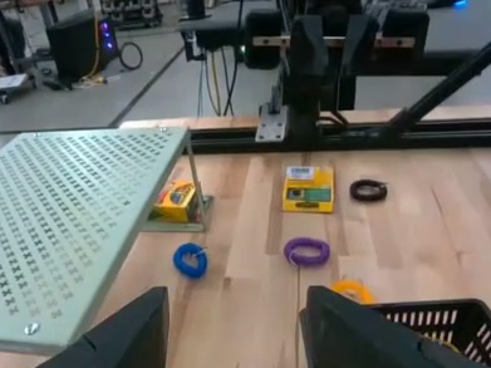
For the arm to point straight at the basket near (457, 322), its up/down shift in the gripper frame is 0.14m down.
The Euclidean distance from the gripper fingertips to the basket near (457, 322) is 0.33m.
